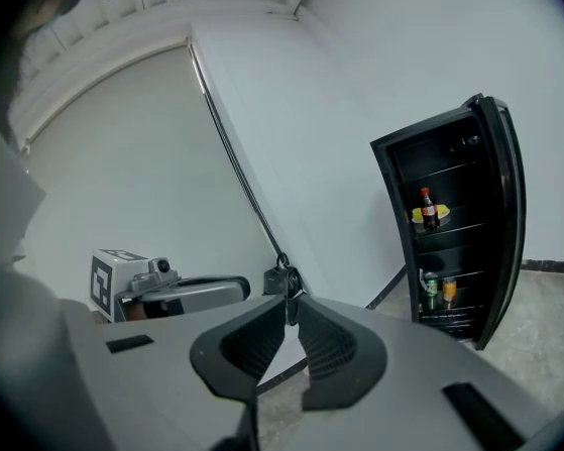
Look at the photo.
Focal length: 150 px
(1) I'm wondering how far pixel (x=230, y=234) is from the red-capped dark cola bottle at (x=428, y=210).
Solution: 97.8 cm
(2) Distance to pixel (x=371, y=233) exceeds distance to the red-capped dark cola bottle at (x=428, y=210) by how much?
Solution: 51.6 cm
(3) At what distance from the camera does pixel (x=297, y=358) appear?
Solution: 79.6 cm
(4) At what distance from the camera does pixel (x=315, y=165) appear?
Solution: 78.7 cm
(5) Give me the depth of pixel (x=348, y=262).
Solution: 86.2 cm
(6) What's the distance to pixel (x=388, y=208) from the camera position?
Solution: 98.3 cm
(7) Compute the depth of pixel (x=230, y=234) in camera coordinates.
Solution: 90.8 cm
